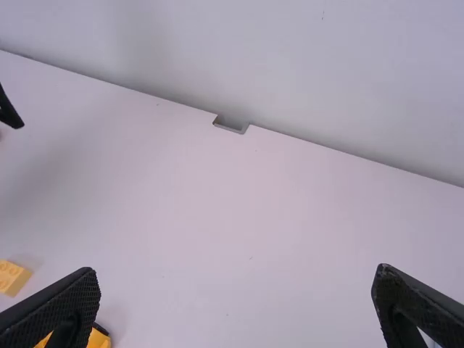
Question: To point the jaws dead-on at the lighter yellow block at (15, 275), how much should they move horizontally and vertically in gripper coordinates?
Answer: Left: 10.4 in, down: 7.2 in

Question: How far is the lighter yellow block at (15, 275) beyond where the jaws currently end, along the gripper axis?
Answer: Roughly 7.2 in

